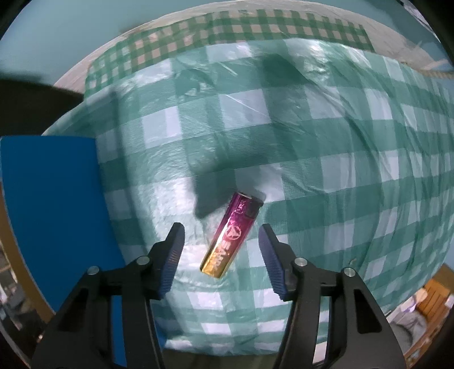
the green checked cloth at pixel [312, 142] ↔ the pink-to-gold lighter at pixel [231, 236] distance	95 millimeters
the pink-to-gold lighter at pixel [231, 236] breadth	23 millimeters
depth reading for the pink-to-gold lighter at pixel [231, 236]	129 millimeters
